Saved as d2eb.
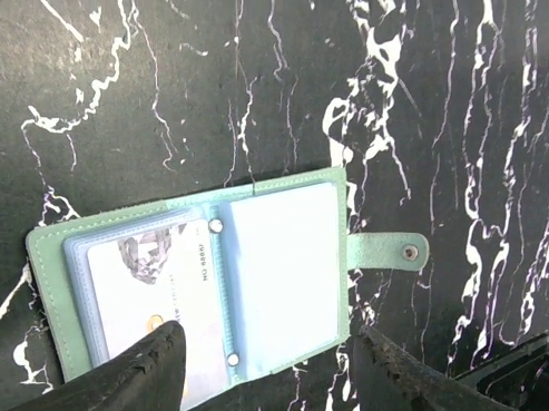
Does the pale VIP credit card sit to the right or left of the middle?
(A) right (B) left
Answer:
B
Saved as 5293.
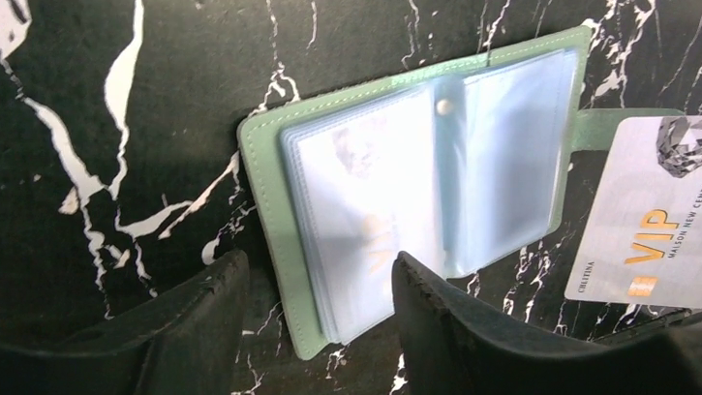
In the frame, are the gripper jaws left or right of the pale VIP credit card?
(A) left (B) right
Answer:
A
